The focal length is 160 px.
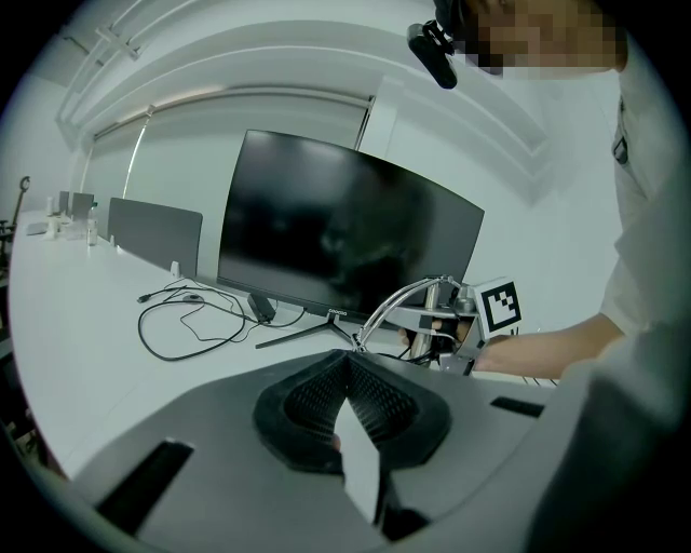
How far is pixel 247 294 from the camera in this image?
0.53 m

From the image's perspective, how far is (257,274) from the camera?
1.108ft

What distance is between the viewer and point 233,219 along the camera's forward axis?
0.30 meters

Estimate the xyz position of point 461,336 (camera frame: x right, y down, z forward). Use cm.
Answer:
(15.0, 8.1, 18.0)

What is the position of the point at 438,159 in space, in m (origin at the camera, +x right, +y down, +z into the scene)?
(0.367, -0.459, 0.518)

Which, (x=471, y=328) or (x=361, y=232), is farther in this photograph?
(x=361, y=232)

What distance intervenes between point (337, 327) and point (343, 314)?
0.307ft

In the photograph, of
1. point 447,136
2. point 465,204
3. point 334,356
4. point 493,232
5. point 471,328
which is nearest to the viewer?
point 334,356

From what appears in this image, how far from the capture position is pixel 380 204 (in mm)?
318

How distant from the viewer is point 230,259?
32.2cm

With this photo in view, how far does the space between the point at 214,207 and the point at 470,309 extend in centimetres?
104.1

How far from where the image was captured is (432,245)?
0.35 meters

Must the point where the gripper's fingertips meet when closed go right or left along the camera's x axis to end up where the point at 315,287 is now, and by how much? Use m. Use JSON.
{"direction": "left", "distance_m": 0.077}

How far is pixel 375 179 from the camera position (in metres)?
0.30

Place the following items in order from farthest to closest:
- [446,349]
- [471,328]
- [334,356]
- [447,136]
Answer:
1. [447,136]
2. [446,349]
3. [471,328]
4. [334,356]

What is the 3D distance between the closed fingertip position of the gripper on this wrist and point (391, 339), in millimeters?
433

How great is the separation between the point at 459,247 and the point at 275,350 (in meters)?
0.50

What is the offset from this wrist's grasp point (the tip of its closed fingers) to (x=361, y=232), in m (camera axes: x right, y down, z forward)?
(0.022, -0.140, 0.221)

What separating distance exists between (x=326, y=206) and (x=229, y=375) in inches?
14.53

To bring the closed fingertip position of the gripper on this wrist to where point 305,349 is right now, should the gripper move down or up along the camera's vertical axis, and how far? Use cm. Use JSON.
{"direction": "down", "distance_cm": 12.5}

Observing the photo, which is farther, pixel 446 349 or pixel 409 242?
pixel 409 242

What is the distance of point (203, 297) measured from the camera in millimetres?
416

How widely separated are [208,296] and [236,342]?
251mm

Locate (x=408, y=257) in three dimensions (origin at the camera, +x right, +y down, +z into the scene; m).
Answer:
(0.141, -0.038, 0.355)

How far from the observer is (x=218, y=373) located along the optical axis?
0.22 m

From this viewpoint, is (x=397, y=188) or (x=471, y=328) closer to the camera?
(x=471, y=328)

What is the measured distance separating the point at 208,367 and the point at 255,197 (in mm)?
344
